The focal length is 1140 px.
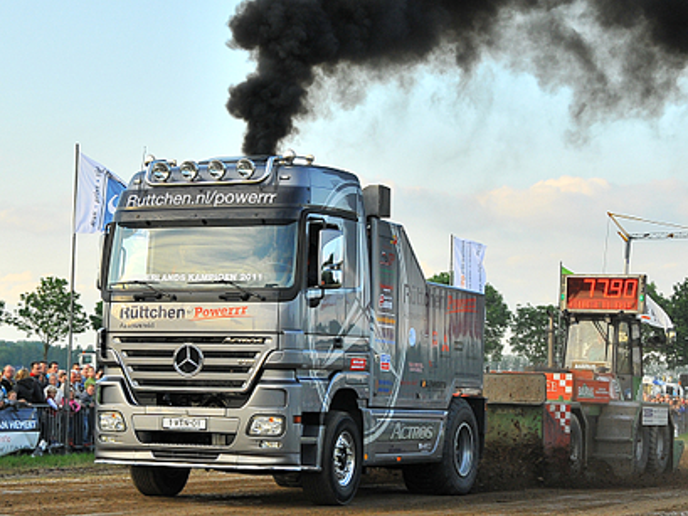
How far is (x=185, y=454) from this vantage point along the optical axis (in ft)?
41.0

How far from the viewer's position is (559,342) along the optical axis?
23796 millimetres

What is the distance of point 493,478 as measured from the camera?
18574mm

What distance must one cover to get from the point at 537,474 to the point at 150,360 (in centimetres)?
868

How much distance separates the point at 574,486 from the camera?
738 inches

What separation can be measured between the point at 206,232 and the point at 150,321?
3.85 feet

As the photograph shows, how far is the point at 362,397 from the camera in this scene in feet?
44.6

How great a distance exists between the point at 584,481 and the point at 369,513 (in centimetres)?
816

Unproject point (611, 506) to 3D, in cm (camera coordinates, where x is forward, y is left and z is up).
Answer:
(1449, -336, -313)

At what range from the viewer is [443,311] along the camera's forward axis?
16.1m

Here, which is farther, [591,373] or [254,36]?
[591,373]

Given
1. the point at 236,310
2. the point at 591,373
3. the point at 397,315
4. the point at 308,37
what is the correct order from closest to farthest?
the point at 236,310 → the point at 397,315 → the point at 308,37 → the point at 591,373

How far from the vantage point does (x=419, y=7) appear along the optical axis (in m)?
19.0

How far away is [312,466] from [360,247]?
269cm

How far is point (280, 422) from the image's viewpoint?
12.2m

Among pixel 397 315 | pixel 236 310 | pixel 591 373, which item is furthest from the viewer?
pixel 591 373

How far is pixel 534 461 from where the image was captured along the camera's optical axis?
19.0 m

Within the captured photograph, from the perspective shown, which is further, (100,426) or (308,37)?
(308,37)

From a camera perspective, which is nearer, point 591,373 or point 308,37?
point 308,37

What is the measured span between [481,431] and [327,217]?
562 centimetres

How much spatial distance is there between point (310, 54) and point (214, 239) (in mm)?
5774

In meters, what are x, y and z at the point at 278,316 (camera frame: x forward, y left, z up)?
(12.17, 0.70, -0.63)

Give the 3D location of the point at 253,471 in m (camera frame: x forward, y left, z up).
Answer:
(12.40, 0.99, -2.34)
